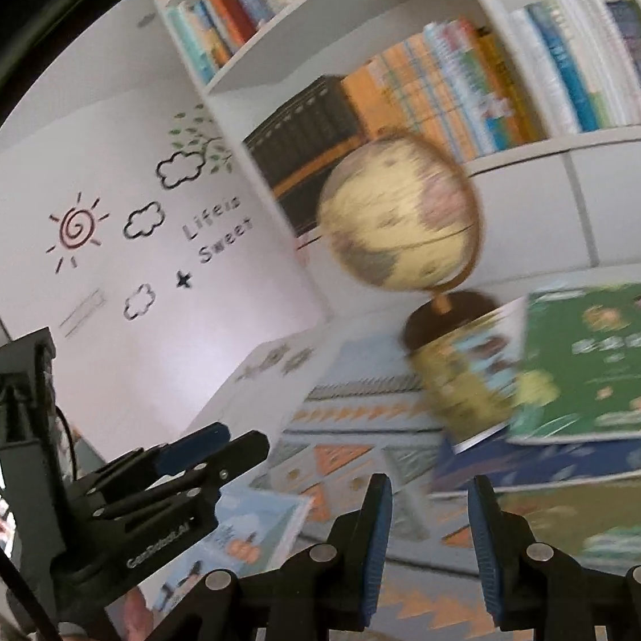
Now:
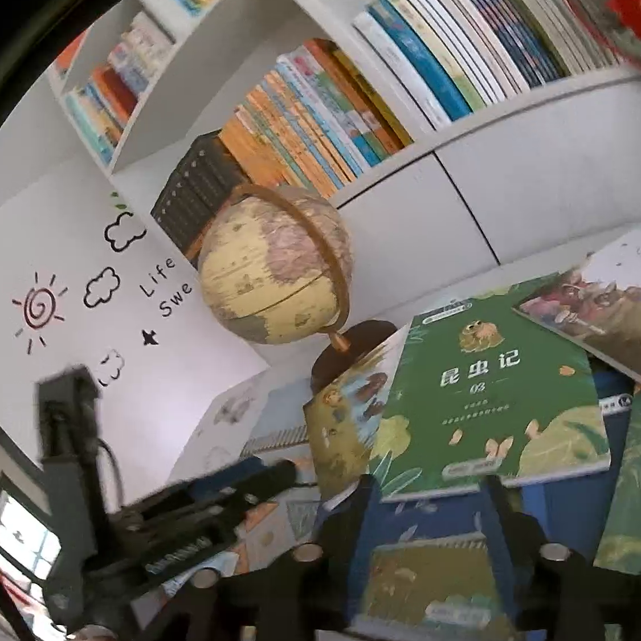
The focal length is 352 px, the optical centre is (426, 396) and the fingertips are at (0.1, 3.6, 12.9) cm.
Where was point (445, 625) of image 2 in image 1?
[609, 554]
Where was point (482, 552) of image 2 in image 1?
out of view
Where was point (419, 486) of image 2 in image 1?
[575, 431]
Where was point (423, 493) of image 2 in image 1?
[579, 436]
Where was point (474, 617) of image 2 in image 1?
[637, 544]
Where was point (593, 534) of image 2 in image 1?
out of view
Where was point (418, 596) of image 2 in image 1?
[580, 530]
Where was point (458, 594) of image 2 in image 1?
[621, 525]
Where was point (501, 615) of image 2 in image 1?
out of view
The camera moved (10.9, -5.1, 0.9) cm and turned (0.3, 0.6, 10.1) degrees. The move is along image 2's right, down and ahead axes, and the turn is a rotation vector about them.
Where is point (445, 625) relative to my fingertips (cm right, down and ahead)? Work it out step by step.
Match in image 1: (609, 554)
Lens distortion: too large to triangulate
Estimated depth ≈ 16.3 cm
Right of the camera ≈ 1.1 cm
Down from the camera ≈ 12.6 cm
Offset = (right, down, depth) - fingertips = (1.1, 12.6, 16.3) - (0.1, 3.6, 12.9) = (1.0, 9.0, 3.4) cm
If I closed now, would that point be between the fingertips? no
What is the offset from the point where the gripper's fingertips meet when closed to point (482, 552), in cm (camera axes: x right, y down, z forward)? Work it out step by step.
Match in image 1: out of view, so can't triangulate
Estimated depth ≈ 18.4 cm
Right of the camera ≈ 3.2 cm
Down from the camera ≈ 8.9 cm
Offset = (right, down, depth) - fingertips = (3.2, 8.9, 18.4) - (0.1, 3.6, 12.9) = (3.1, 5.3, 5.5) cm
If I closed now, would that point be between the fingertips? no
